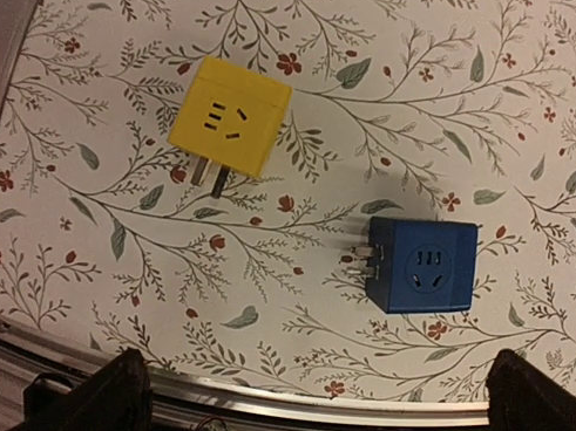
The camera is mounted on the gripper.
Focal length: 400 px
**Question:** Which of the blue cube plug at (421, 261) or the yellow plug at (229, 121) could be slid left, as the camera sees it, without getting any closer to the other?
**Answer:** The yellow plug

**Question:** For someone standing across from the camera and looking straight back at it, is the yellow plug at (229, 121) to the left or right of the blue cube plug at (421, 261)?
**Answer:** Right

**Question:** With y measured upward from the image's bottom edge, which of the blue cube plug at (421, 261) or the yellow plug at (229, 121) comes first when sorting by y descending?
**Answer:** The yellow plug

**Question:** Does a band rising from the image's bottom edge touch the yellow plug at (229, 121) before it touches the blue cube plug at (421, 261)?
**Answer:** No

